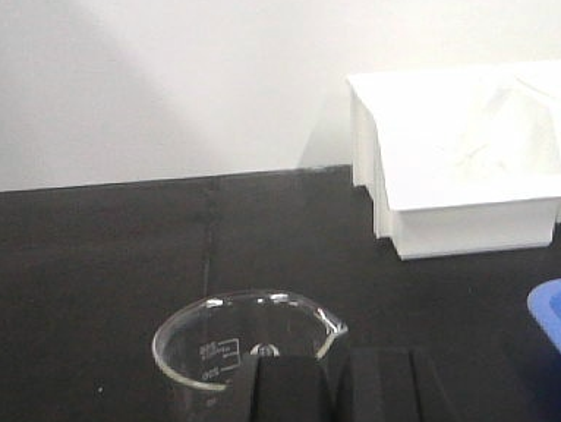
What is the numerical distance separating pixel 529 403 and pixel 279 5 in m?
0.509

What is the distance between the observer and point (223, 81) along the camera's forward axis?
0.792 m

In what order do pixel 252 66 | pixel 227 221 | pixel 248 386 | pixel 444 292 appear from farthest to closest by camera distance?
pixel 252 66, pixel 227 221, pixel 444 292, pixel 248 386

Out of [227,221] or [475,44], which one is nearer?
[227,221]

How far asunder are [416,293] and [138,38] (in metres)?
0.423

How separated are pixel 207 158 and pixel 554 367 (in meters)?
0.488

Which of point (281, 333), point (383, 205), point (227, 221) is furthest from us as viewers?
point (227, 221)

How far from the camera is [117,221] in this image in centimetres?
70.6

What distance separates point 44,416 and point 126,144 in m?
0.427

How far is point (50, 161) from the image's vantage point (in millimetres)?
815

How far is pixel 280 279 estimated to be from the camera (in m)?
0.570

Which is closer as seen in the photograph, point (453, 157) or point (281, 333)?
point (281, 333)

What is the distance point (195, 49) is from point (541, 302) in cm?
47.8

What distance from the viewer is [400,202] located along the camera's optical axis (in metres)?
0.542

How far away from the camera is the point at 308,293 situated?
1.781 feet

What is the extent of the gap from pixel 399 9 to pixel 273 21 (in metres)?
0.136

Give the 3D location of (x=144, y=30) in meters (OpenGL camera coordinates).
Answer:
(-0.141, 0.188, -0.769)

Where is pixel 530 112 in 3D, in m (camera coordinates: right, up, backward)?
(0.213, 0.084, -0.605)

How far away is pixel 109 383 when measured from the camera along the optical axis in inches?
18.06

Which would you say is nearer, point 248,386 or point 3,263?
point 248,386

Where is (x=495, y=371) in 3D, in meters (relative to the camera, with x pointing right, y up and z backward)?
(0.131, -0.098, -0.432)

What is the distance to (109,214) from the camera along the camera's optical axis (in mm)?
729

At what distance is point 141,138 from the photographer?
0.810 metres
